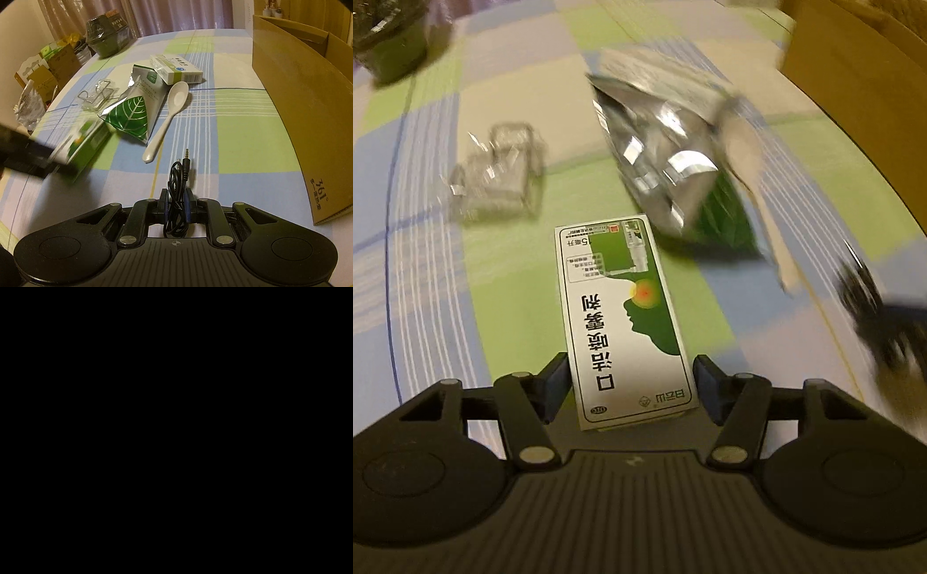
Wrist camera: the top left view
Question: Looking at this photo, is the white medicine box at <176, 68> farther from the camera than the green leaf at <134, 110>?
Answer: yes

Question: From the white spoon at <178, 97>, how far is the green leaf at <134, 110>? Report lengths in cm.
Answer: It comes to 8 cm.

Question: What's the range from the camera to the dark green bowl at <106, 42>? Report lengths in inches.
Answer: The camera is 17 in from the dark green bowl at <106, 42>.

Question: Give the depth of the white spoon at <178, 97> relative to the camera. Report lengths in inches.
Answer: It's 11 in away.

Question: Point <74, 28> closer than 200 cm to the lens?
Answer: yes

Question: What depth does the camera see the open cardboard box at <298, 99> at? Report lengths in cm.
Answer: 15 cm from the camera.

